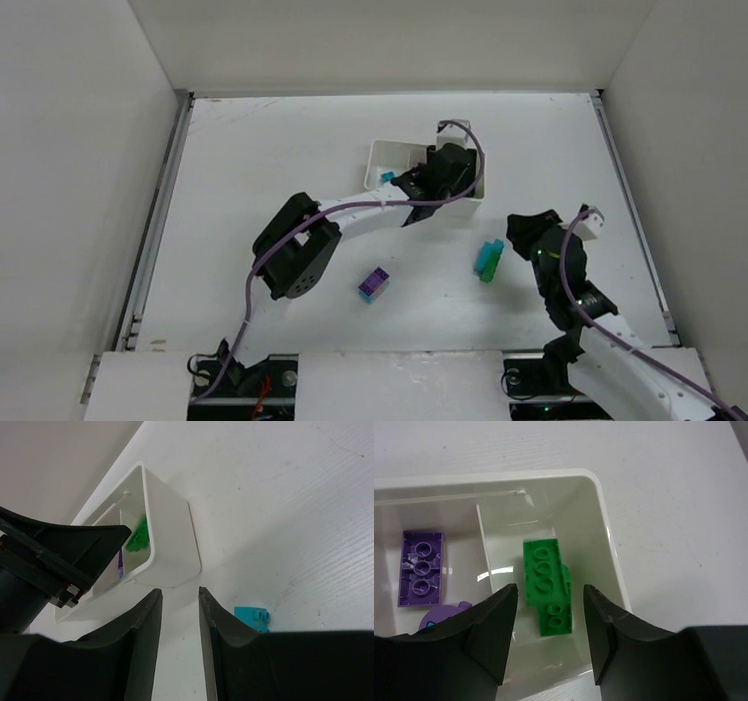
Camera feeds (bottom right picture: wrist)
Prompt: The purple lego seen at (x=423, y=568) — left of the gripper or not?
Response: Yes.

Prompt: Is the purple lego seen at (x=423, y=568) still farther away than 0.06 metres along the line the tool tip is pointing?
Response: No.

